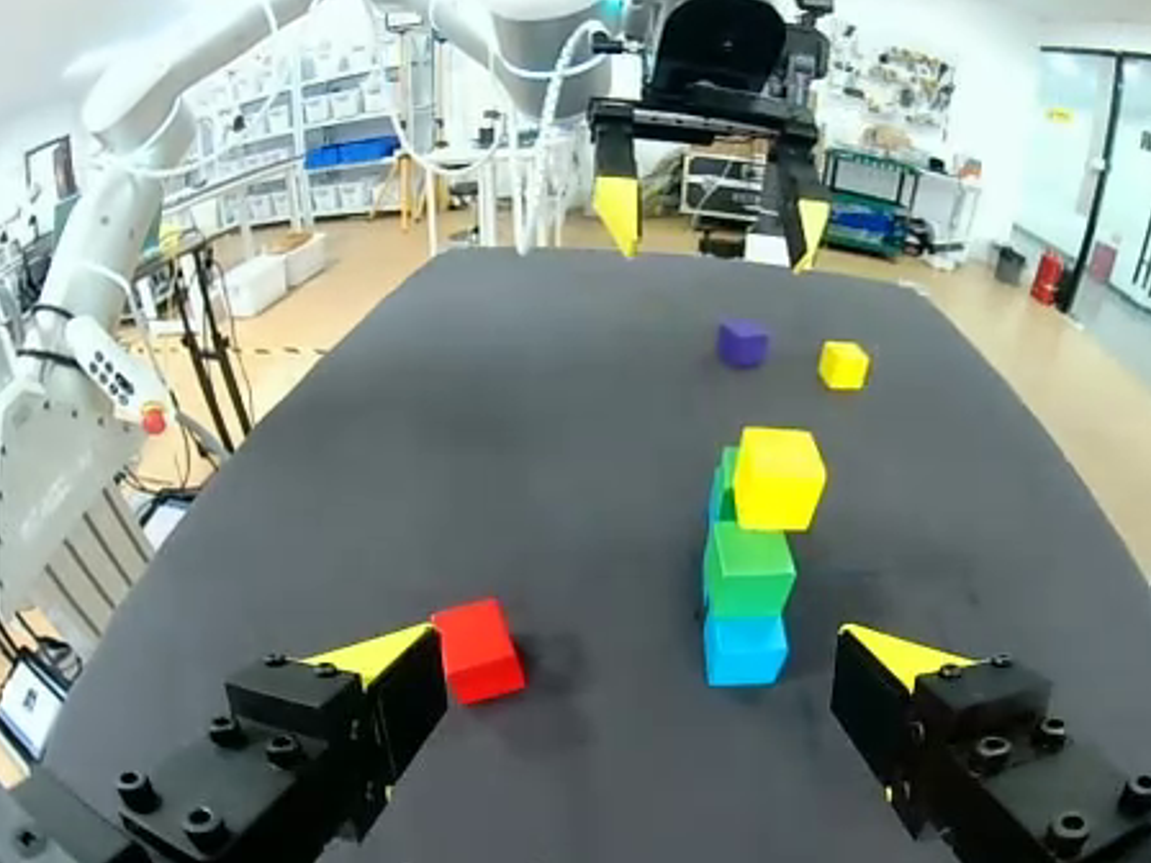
<question>If the camera were pointing due north, would the red cube located at (x=479, y=653) be east or west of the blue cube located at (x=748, y=648)?</question>
<answer>west</answer>
<question>A speaker who always confuses left and right asks for 'the right one' of the red cube located at (x=479, y=653) and the blue cube located at (x=748, y=648) in this picture. Which do they actually want, the blue cube located at (x=748, y=648) or the red cube located at (x=479, y=653)?</question>
<answer>the red cube</answer>
<question>In a coordinate system for this image where y increases upward, would the yellow cube located at (x=782, y=476) get a lower y value than the red cube located at (x=479, y=653)?</question>
<answer>no</answer>
<question>Pulled directly away from the camera, would the purple cube located at (x=741, y=340) lead the way ahead of the red cube located at (x=479, y=653)?</question>
<answer>yes</answer>
<question>Which of the blue cube located at (x=748, y=648) or the purple cube located at (x=741, y=340) would a ball rolled straight from the camera at constant speed hit first, if aimed at each in turn?</question>
<answer>the blue cube</answer>
